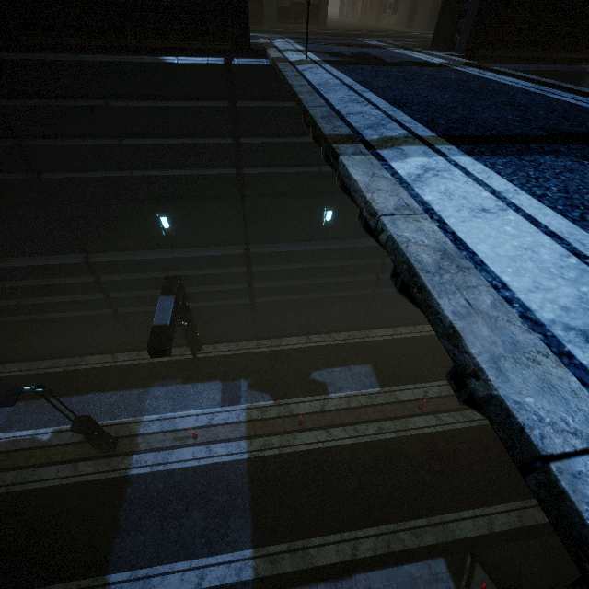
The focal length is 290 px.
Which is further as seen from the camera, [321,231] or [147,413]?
[147,413]

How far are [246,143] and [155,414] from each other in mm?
11554

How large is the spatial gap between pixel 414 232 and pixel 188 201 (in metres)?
10.1

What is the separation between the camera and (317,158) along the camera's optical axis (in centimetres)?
959

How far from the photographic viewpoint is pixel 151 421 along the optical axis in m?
12.6

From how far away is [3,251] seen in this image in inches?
414

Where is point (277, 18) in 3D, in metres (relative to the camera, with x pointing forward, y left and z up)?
(15.73, 0.91, 14.72)

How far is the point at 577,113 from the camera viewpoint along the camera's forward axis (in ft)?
12.1

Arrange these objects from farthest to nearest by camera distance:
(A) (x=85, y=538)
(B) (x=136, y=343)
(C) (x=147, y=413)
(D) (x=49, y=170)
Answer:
(B) (x=136, y=343), (C) (x=147, y=413), (A) (x=85, y=538), (D) (x=49, y=170)

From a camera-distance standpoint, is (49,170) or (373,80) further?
(49,170)

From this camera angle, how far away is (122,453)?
11750 mm

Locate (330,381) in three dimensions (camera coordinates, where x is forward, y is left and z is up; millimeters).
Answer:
(14297, -1765, -4222)

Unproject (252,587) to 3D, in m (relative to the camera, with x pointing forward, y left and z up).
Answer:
(9.15, 1.30, -9.11)

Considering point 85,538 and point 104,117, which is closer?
point 104,117

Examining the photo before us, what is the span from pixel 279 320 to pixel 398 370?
21.4 feet

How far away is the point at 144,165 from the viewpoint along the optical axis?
8992 mm

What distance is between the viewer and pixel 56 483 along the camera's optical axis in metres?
10.9

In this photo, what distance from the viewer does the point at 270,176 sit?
32.0 ft

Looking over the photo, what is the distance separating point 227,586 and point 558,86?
586 inches

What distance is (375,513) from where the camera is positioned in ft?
34.8

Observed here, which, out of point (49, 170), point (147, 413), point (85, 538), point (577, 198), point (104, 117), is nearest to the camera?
point (577, 198)

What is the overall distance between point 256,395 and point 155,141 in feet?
35.1

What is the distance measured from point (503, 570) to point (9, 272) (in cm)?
2002
